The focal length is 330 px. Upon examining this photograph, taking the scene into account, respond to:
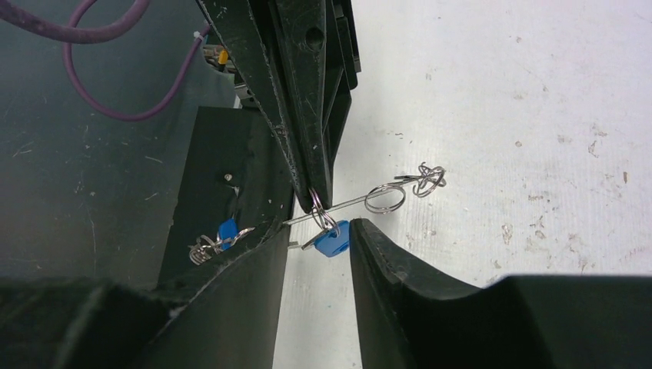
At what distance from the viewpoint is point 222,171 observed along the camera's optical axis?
39.0cm

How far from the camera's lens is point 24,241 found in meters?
0.392

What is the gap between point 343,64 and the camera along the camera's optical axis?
7.28 inches

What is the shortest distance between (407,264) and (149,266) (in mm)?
360

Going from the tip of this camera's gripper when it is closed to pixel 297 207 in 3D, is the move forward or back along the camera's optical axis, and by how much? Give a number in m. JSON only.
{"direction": "forward", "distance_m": 0.223}

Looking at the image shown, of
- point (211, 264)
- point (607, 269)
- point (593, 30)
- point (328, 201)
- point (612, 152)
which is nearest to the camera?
point (211, 264)

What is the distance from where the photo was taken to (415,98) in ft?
1.292

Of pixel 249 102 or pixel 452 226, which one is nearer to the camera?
pixel 452 226

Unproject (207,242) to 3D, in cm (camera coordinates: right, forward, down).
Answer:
(-12.8, 36.9, 6.5)

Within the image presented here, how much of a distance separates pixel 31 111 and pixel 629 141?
28.64 inches

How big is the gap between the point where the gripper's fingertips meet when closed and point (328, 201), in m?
0.021

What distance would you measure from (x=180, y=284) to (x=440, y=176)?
12.95 inches

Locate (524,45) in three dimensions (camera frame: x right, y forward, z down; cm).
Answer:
(24.3, 39.9, -16.7)

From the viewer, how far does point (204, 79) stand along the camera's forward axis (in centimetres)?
42.9

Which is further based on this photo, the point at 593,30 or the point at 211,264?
the point at 593,30

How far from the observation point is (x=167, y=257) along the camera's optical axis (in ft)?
1.212

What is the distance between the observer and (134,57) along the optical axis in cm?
44.7

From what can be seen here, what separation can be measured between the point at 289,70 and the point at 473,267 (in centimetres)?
28.5

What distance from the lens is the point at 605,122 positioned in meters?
0.364

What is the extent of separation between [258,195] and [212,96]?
0.146 meters

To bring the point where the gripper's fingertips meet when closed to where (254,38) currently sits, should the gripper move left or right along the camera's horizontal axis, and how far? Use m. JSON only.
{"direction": "left", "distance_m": 0.027}

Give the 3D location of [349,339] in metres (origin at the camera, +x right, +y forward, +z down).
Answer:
(0.026, 0.330, 0.154)

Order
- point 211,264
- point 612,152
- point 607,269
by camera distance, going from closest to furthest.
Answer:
point 211,264
point 607,269
point 612,152

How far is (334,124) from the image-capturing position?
0.193 meters

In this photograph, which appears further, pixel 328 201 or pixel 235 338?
pixel 328 201

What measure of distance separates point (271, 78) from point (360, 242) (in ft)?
0.281

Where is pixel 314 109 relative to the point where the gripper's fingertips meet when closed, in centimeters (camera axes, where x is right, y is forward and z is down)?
(-0.1, 0.5, -5.2)
